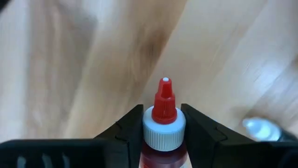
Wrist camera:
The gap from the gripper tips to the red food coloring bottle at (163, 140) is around 0.03 m.
